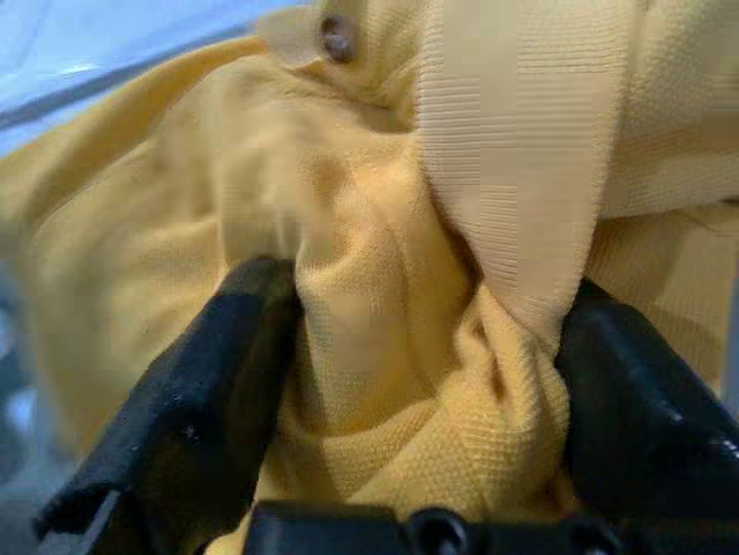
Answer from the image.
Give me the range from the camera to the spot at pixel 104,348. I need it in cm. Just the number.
10.3
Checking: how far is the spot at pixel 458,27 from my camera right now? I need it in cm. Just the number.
7.4
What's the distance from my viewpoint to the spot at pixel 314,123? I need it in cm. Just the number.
10.5
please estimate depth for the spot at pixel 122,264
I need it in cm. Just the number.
10.6
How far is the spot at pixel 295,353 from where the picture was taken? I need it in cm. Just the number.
8.2
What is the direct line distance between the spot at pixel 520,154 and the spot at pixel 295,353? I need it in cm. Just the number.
4.9
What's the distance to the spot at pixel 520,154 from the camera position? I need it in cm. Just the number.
7.0
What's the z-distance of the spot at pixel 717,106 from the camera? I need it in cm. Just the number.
6.6
